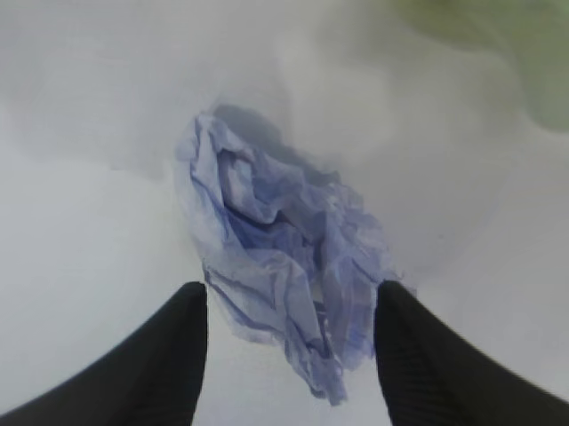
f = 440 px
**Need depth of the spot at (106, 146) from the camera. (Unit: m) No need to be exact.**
0.16 meters.

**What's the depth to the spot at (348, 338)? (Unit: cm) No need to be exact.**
15 centimeters.

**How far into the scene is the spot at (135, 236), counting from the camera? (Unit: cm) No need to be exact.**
17 centimeters.

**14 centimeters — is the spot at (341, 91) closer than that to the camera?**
No.

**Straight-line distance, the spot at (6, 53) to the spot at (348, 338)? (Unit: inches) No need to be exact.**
6 inches.

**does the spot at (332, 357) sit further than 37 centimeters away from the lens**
No.

